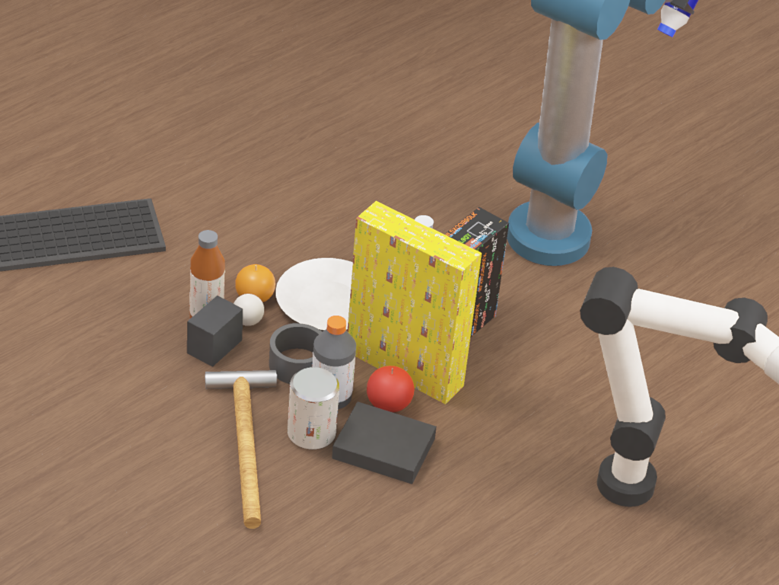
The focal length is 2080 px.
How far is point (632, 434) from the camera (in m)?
3.044
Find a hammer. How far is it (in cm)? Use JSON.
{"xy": [245, 431], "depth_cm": 316.0}
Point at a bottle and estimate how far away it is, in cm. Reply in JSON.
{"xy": [674, 17], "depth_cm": 362.8}
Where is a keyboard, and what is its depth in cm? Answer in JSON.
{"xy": [79, 234], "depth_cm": 348.5}
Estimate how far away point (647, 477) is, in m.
3.137
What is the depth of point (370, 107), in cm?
383.9
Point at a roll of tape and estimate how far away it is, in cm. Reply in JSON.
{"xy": [290, 341], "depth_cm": 332.9}
